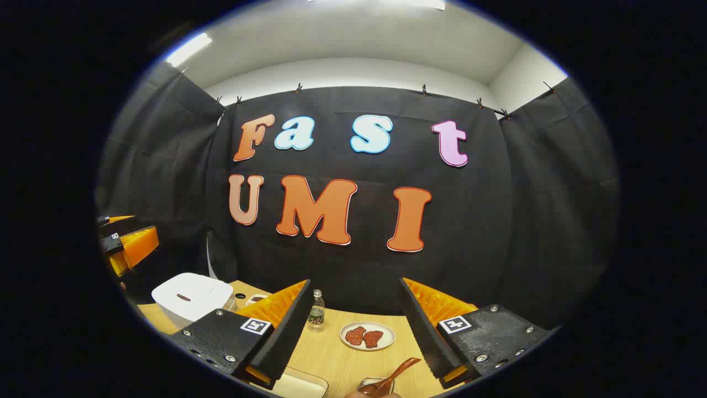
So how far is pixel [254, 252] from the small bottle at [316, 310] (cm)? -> Approximately 49.7 centimetres
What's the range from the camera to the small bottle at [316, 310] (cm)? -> Approximately 45.9 centimetres
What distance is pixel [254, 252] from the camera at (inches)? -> Approximately 29.8 inches
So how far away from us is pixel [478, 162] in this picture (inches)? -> Approximately 26.1 inches
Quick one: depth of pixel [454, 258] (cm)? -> Approximately 64.0 centimetres
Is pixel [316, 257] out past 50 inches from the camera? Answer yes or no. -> No
